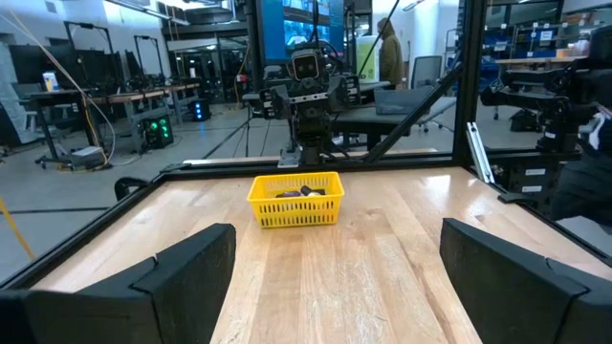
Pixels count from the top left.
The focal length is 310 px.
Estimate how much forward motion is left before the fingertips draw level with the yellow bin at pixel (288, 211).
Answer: 34.3 cm.
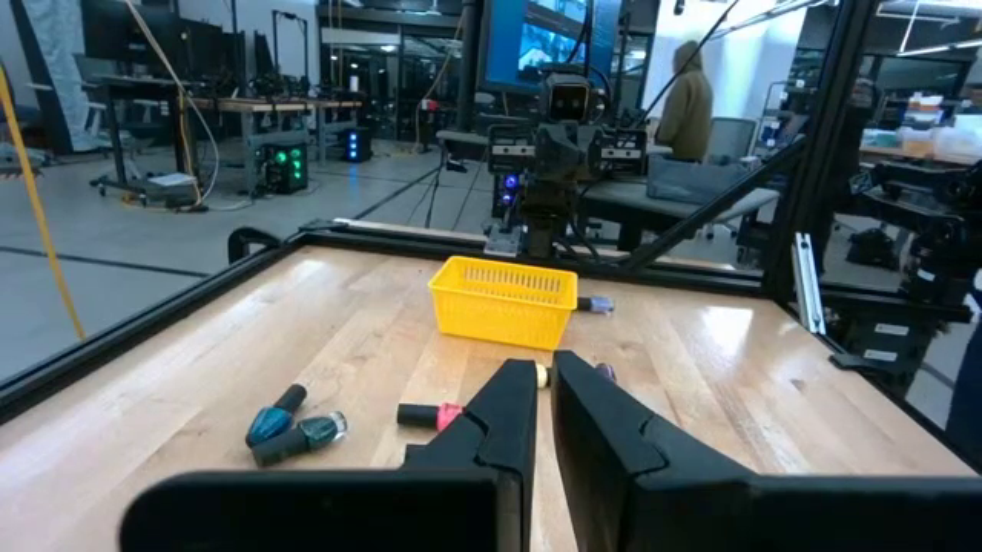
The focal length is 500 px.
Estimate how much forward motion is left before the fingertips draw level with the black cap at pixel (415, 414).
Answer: 22.2 cm.
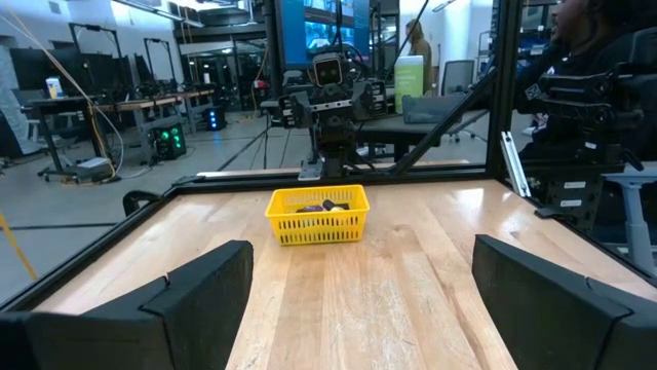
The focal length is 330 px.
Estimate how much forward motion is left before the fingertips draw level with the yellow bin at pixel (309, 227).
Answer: 34.3 cm.
